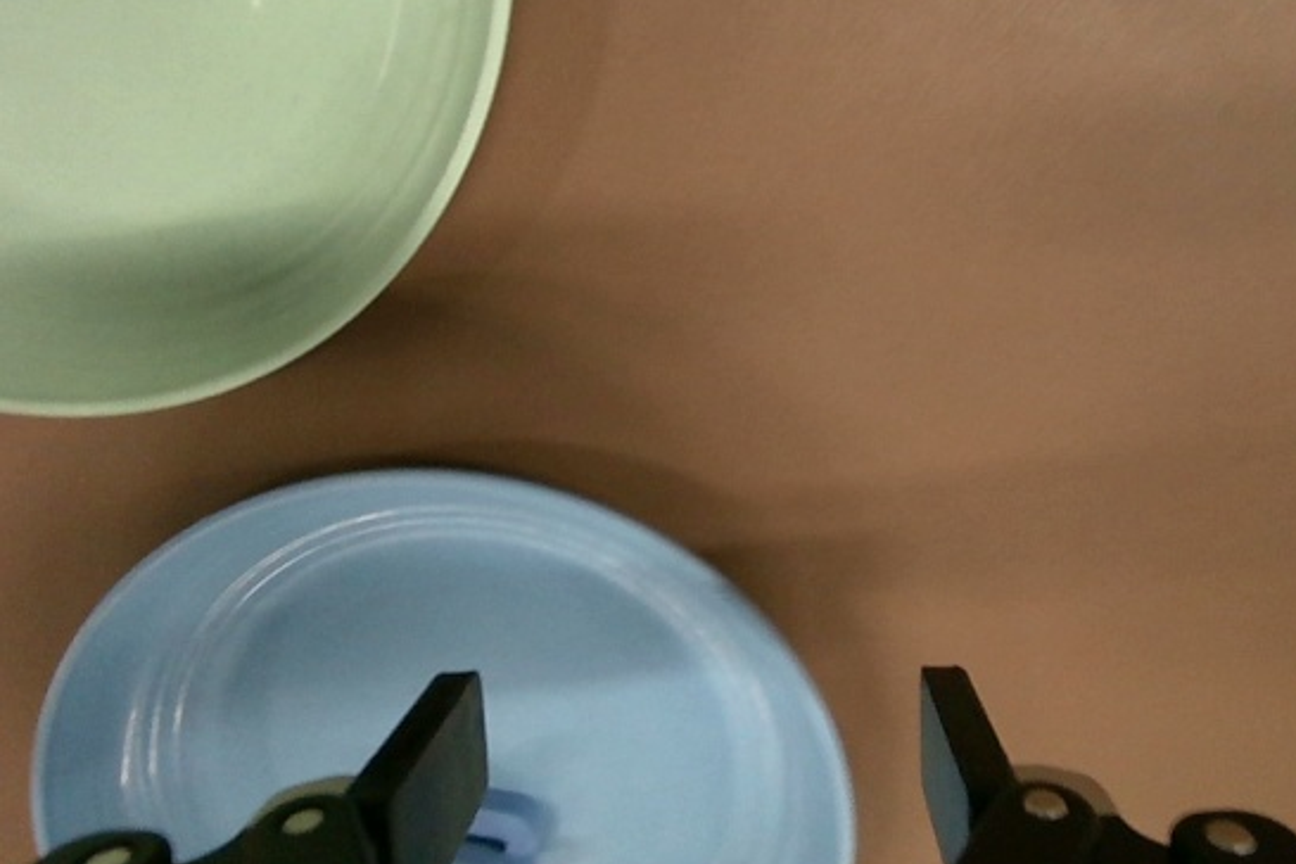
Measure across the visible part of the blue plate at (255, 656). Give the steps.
Real size ≈ 17.3 cm
Edge pixels: (81, 633), (838, 751)
Size in the image = √((838 - 81)² + (751 - 633)²) = 766 px
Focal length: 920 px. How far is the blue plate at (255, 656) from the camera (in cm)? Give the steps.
Depth = focal length × real size / size in the image = 920 × 17.3 / 766 = 20.8 cm
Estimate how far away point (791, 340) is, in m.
0.214
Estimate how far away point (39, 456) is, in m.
0.219
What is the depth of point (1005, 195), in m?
0.206
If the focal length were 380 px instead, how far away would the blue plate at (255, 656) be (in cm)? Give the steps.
Depth = focal length × real size / size in the image = 380 × 17.3 / 766 = 8.6 cm
